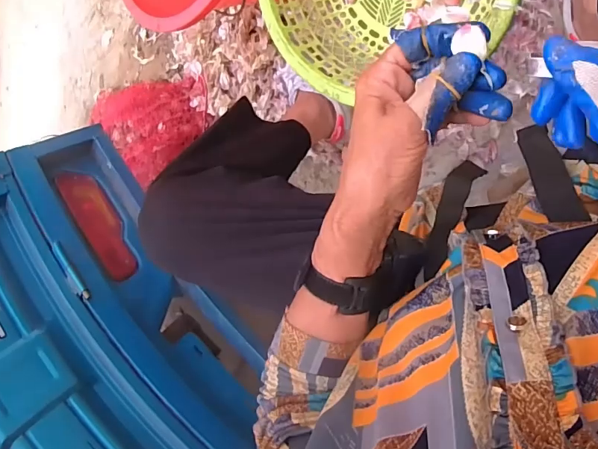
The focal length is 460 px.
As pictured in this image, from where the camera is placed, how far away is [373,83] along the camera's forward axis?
12.05 inches

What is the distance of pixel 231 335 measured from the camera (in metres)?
0.79

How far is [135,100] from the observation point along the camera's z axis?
1.12m

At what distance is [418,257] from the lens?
1.244 ft

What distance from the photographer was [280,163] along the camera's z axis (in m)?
0.67

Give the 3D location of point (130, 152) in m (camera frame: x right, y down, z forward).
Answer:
(-0.451, -0.162, 1.144)

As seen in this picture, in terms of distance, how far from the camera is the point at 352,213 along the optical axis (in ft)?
1.05

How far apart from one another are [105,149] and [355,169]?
2.130ft

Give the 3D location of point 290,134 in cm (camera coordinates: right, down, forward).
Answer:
(-1.6, -14.0, 72.7)

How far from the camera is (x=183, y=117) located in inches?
45.04

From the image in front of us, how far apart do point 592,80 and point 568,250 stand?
110 mm

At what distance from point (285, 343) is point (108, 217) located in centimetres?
52.1

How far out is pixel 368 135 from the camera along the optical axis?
11.85 inches

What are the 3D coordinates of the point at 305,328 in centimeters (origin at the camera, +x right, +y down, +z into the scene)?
(0.2, 8.6, 38.4)

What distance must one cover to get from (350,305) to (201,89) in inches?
34.23

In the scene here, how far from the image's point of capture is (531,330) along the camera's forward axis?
23.0 cm

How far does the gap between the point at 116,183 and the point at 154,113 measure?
1.228 feet
